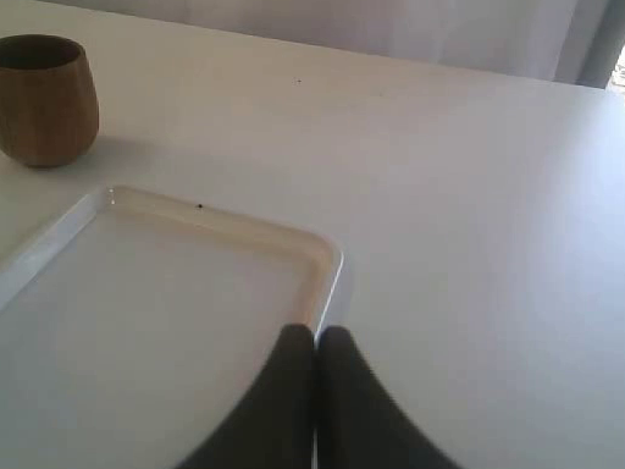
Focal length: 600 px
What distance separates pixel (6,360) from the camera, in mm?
Roughly 302 mm from the viewpoint.

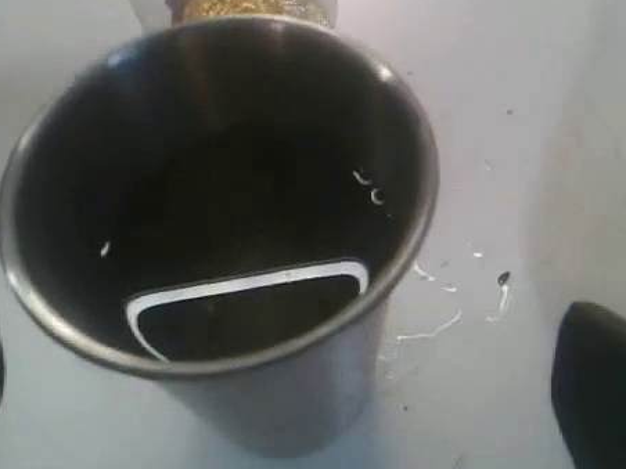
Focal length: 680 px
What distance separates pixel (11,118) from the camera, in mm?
Roughly 326 mm from the viewpoint.

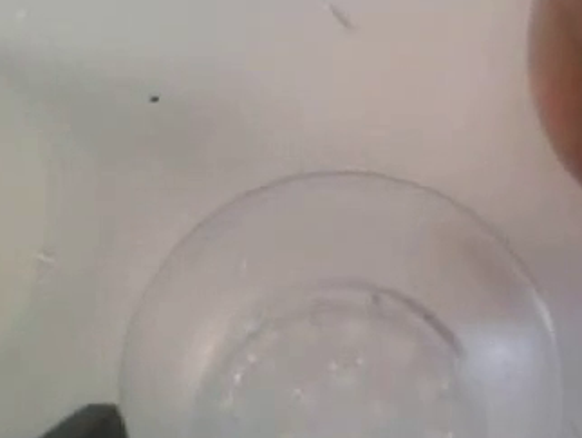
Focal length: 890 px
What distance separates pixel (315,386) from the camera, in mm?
Roughly 186 mm from the viewpoint.

